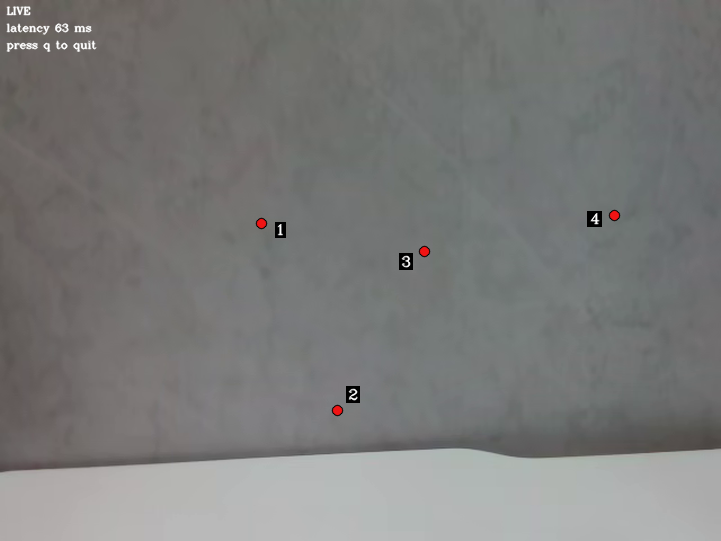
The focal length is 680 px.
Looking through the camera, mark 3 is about 527 millimeters away.
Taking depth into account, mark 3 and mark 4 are 144 millimeters apart.
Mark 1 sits 526 millimeters from the camera.
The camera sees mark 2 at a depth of 551 millimeters.
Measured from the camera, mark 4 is 520 millimeters away.
